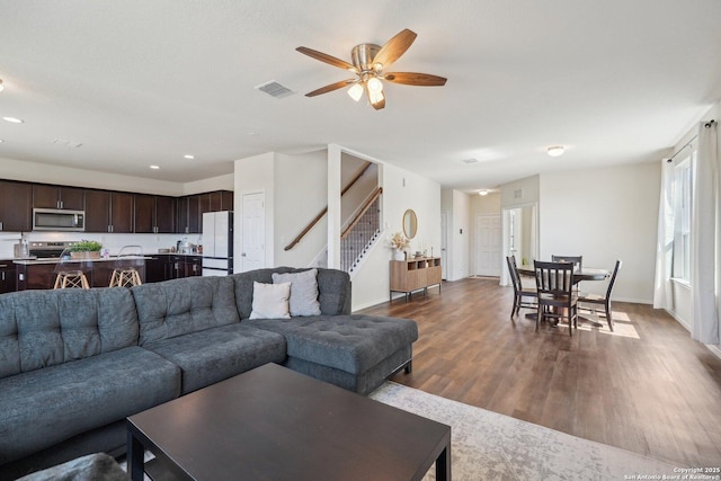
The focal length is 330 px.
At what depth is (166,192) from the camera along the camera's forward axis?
27.3 feet

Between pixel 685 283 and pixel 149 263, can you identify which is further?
pixel 149 263

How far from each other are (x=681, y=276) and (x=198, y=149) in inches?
308

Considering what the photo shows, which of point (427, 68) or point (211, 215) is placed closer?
point (427, 68)

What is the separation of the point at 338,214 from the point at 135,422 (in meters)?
3.85

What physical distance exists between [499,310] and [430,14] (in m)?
4.84

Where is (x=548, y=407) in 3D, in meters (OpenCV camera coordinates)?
(1.38, 1.22, 2.40)

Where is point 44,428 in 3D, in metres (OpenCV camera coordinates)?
(-1.47, 0.88, 1.52)

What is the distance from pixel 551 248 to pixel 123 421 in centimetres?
769

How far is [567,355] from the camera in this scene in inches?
136

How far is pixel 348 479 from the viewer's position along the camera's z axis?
110 cm

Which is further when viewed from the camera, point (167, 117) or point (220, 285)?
point (167, 117)

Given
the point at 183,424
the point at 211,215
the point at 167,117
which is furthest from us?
the point at 211,215

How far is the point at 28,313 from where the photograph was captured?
81.1 inches

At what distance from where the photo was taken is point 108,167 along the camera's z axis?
6668 millimetres

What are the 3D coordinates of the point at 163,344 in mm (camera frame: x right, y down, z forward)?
(-1469, 774, 2443)

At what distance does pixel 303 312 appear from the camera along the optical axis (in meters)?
3.26

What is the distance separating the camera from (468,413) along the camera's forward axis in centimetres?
231

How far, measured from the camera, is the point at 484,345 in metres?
3.79

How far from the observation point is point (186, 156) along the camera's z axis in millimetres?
5758

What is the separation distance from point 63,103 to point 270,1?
302cm

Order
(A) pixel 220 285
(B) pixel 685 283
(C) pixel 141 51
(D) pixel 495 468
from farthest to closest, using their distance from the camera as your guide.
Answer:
(B) pixel 685 283 → (A) pixel 220 285 → (C) pixel 141 51 → (D) pixel 495 468

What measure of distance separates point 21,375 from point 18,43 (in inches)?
92.1
